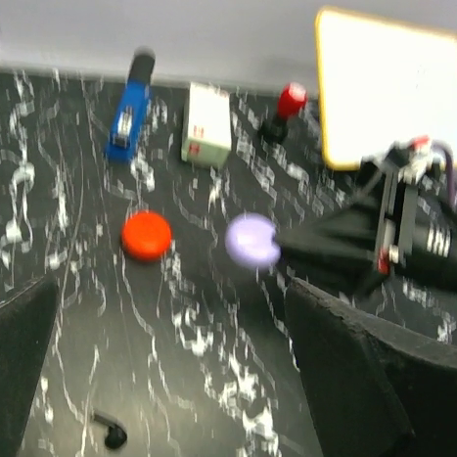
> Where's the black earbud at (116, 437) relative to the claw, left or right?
left
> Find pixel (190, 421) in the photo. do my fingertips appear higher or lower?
higher
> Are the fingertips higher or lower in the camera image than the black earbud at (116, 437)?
higher
